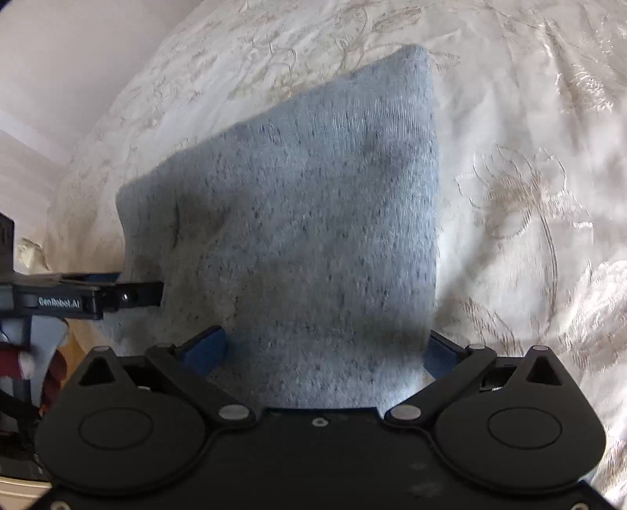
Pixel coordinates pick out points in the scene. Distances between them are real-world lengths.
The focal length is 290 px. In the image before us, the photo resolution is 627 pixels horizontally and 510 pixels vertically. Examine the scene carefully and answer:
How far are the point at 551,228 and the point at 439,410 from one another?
0.483ft

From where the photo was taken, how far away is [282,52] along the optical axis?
0.928 feet

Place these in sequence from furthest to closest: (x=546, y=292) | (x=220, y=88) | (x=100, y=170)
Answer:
(x=100, y=170)
(x=220, y=88)
(x=546, y=292)

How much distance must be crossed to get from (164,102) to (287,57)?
0.279 meters

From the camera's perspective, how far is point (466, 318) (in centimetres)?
14.6

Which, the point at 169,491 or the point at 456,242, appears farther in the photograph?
the point at 456,242

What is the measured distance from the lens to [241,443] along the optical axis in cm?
5.0

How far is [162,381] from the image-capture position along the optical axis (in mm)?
72

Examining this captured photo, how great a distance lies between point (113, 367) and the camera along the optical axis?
0.222 feet

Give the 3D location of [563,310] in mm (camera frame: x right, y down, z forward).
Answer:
(140, 27, 120)

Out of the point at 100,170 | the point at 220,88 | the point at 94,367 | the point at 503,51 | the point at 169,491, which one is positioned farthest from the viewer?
the point at 100,170

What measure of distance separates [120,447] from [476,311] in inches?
6.57

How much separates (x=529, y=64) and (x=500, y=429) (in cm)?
29.1

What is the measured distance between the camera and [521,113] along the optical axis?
6.35 inches

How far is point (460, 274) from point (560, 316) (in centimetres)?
6.9

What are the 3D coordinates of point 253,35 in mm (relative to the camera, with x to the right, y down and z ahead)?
(-99, -354, 342)

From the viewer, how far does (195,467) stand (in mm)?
41

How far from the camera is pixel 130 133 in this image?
1.474 ft

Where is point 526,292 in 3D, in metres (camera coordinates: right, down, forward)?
(0.119, 0.016, 0.134)

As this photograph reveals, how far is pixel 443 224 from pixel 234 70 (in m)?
0.343

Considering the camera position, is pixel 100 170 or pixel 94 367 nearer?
pixel 94 367

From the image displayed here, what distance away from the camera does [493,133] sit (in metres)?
0.168

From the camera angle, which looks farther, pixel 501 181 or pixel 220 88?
pixel 220 88
